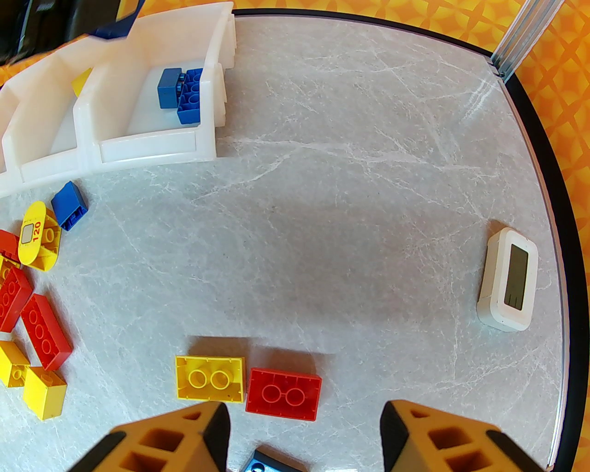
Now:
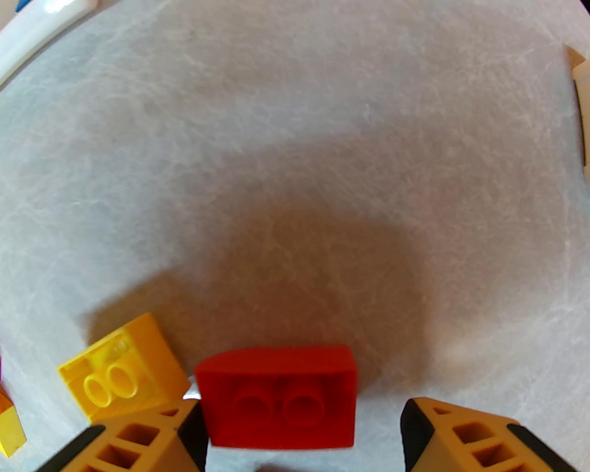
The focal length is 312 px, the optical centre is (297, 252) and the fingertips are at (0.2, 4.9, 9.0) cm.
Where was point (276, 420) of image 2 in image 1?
[281, 400]
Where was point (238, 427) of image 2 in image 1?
[264, 402]
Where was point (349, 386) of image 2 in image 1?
[317, 387]
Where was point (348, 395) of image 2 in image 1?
[316, 392]
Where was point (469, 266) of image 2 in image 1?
[387, 350]
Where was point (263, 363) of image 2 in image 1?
[283, 374]
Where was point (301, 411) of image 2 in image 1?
[296, 396]
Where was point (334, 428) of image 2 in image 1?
[309, 408]
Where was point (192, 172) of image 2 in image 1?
[265, 284]
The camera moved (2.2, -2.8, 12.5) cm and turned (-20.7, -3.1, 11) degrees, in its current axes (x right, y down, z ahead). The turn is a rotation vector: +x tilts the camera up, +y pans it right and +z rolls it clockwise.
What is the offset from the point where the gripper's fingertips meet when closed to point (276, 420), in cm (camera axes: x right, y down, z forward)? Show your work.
Same point in image 1: (281, 400)
Lens distortion: small
Corrected for the turn = (281, 400) rotated by (20.7, 3.1, -11) degrees = (314, 277)
Disparity in y = 277 - 420 = -143 px
Pixels from centre = 277 - 252 = 25 px
Depth = (focal length · move down - pixels from centre · move ahead) / disparity = (312 · (-2.8) - 25 · 12.5) / (-143) = (-873.6 - 312.5) / (-143) = -1186.1 / (-143) = 8.3 cm
Right of the camera ≈ -0.6 cm
Down from the camera ≈ 5.0 cm
From the fingertips = (right, down, depth) - fingertips = (-0.6, 5.0, 8.3) - (0.2, 4.9, 9.0) = (-0.8, 0.1, -0.7) cm
If I closed now, would that point be between the fingertips? yes
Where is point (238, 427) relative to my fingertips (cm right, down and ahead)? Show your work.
Same point in image 1: (264, 402)
Lens distortion: small
Corrected for the turn = (264, 402) rotated by (20.7, 3.1, -11) degrees = (300, 281)
Disparity in y = 281 - 427 = -146 px
Pixels from centre = 281 - 252 = 29 px
Depth = (focal length · move down - pixels from centre · move ahead) / disparity = (312 · (-2.8) - 29 · 12.5) / (-146) = (-873.6 - 362.5) / (-146) = -1236.1 / (-146) = 8.5 cm
Right of the camera ≈ -1.9 cm
Down from the camera ≈ 5.5 cm
From the fingertips = (right, down, depth) - fingertips = (-1.9, 5.5, 8.5) - (0.2, 4.9, 9.0) = (-2.1, 0.6, -0.5) cm
If I closed now, would that point be between the fingertips? maybe
